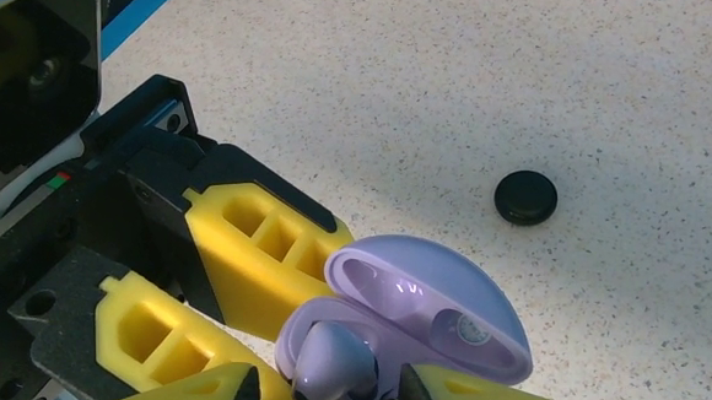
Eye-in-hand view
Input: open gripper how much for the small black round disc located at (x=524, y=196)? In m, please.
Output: 0.047 meters
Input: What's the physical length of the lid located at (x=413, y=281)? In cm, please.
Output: 4.5 centimeters
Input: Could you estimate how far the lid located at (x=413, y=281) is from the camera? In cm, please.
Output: 10.3 centimeters
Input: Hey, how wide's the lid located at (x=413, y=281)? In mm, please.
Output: 21 millimeters
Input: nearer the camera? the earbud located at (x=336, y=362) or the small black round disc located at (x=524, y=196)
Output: the earbud
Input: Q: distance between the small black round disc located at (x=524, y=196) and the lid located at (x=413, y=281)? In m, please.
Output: 0.326 meters
